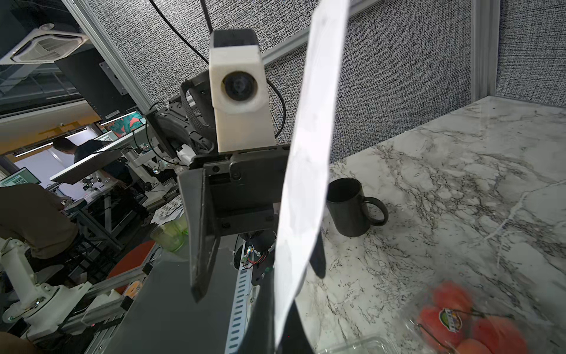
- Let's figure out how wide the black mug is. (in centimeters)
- 9.4cm
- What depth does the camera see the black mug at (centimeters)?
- 41.2cm
